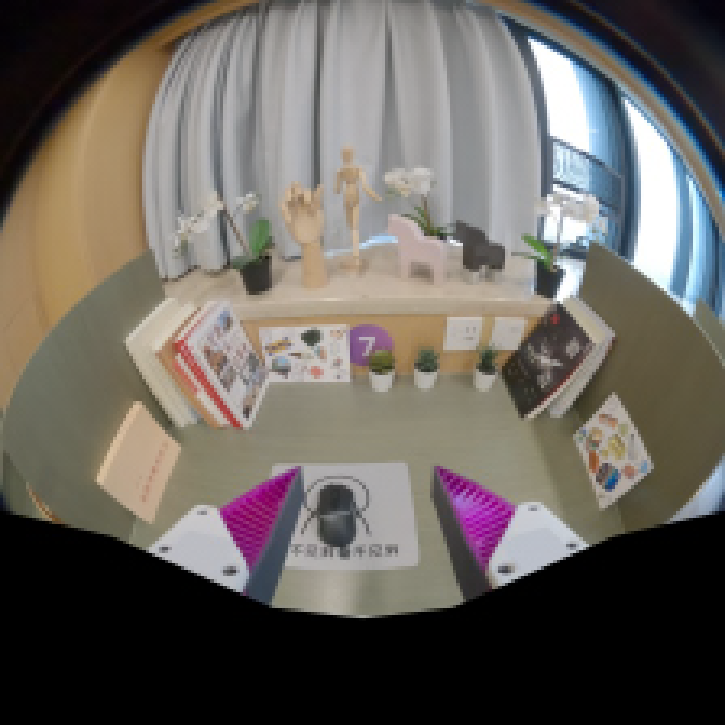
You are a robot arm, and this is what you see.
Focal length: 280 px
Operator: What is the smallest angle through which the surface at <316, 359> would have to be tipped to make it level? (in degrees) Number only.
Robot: 79
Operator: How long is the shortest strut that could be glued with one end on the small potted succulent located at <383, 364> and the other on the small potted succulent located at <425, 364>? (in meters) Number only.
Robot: 0.05
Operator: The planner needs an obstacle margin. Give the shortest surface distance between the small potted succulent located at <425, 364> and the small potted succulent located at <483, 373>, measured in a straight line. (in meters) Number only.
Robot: 0.09
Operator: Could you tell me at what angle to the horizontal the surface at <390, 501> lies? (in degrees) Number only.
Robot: 0
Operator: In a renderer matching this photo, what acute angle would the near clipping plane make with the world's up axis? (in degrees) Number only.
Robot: 39
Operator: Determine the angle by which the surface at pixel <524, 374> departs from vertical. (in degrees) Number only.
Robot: 26
